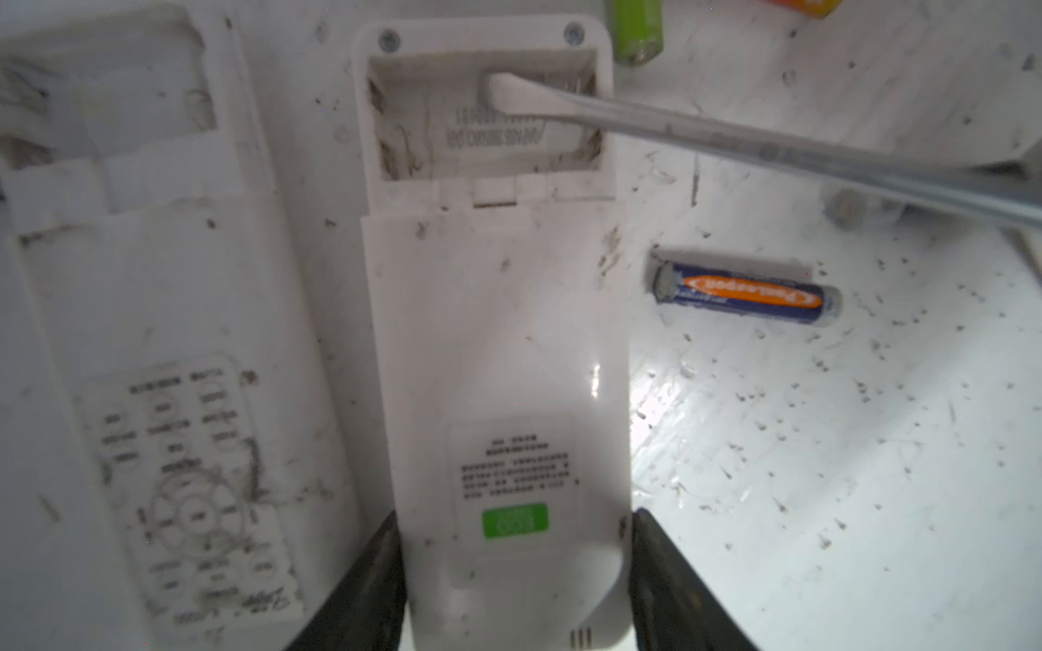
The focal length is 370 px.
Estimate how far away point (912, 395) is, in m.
0.098
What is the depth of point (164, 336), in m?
0.077
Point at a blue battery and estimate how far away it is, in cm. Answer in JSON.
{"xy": [722, 290], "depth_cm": 8.8}
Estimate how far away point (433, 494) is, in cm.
7.9
